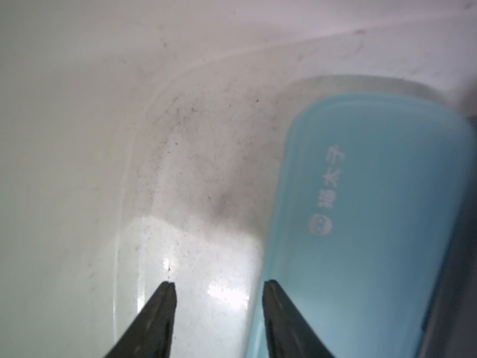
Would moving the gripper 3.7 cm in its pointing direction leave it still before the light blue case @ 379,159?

no

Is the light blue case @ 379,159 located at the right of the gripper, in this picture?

yes

